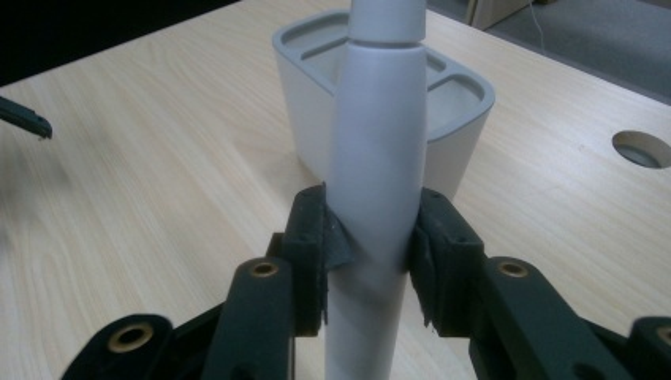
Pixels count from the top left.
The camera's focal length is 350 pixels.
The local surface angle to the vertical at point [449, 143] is 5°.
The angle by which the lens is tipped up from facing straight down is 38°.
